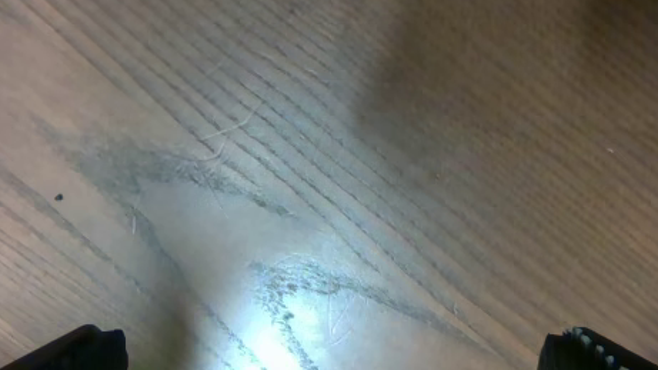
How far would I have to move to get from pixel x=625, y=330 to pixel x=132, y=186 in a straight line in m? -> 0.226 m
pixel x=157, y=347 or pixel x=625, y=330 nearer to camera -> pixel x=625, y=330
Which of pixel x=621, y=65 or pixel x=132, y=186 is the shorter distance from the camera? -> pixel x=621, y=65
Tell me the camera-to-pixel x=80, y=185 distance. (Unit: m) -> 0.216 m
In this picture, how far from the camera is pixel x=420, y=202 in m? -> 0.194 m
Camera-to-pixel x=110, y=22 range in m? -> 0.194 m
